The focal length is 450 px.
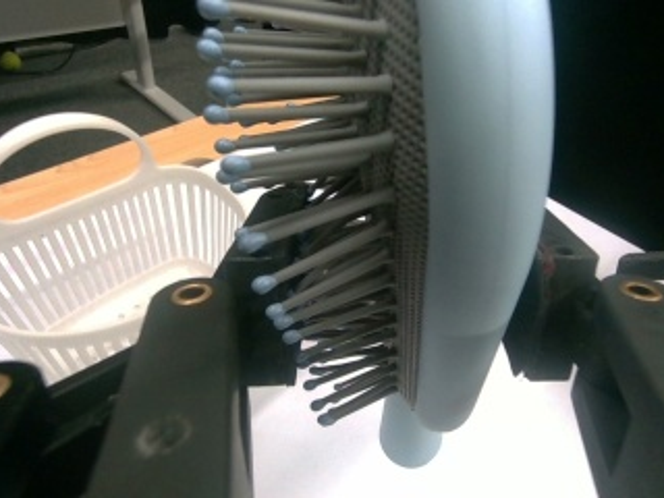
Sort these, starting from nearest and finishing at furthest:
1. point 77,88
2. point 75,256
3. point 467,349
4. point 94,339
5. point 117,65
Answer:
point 467,349 → point 94,339 → point 75,256 → point 77,88 → point 117,65

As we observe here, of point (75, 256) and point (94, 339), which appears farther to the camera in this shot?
point (75, 256)

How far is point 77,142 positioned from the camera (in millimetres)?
1446

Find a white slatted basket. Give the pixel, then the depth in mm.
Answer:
(86,258), 279 mm

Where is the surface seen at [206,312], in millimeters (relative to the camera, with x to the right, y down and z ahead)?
(-20, 10, 75)

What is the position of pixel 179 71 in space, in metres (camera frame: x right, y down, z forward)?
(-0.599, -0.703, 1.823)

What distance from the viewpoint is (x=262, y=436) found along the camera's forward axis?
27.4 cm

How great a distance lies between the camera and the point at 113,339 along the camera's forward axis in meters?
0.213

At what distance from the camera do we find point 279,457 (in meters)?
0.267

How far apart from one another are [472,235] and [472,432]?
10.67 inches

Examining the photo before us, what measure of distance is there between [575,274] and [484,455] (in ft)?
0.806

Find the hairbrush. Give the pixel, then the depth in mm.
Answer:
[469, 208], 61 mm

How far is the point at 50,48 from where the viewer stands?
5.669ft

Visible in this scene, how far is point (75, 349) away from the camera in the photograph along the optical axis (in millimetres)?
211

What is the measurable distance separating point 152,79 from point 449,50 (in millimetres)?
1822

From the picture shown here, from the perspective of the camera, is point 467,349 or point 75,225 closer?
point 467,349

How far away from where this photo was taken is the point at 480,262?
0.066 meters

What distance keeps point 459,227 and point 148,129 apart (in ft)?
5.393

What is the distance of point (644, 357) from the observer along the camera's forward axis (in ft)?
0.197
